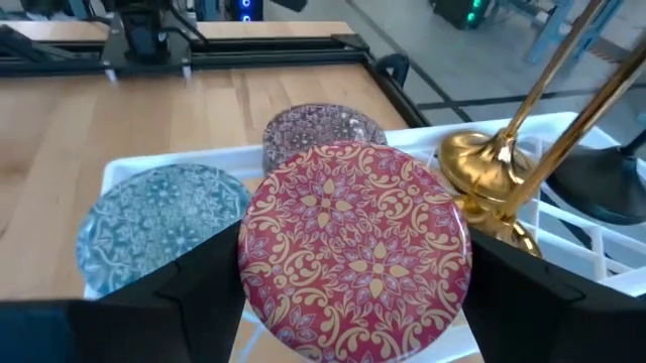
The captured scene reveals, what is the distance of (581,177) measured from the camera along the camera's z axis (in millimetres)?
203

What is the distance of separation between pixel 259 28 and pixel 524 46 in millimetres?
3315

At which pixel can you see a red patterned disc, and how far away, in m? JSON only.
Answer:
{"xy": [355, 253], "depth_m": 0.083}

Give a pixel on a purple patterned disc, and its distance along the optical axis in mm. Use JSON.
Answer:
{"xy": [323, 125], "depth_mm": 162}

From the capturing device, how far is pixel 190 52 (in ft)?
1.713

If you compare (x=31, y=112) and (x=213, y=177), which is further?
(x=31, y=112)

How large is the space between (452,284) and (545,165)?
0.280ft

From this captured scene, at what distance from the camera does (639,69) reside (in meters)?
0.100

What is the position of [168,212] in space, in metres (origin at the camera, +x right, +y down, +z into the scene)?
(-0.056, 0.011, 0.118)

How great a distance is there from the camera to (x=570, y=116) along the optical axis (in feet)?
0.868

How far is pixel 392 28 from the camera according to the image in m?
2.989

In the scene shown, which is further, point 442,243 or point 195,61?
point 195,61

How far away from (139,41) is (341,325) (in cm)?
54.4

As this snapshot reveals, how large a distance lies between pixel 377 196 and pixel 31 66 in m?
0.589

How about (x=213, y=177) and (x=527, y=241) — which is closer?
(x=213, y=177)

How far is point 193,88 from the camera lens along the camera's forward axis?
0.493 m

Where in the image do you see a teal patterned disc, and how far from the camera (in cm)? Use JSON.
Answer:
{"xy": [163, 216], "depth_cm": 11.7}

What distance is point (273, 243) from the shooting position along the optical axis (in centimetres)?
8.6

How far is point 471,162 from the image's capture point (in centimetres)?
20.4

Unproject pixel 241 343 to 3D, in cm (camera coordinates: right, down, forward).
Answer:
(-6.5, 13.1, 26.2)
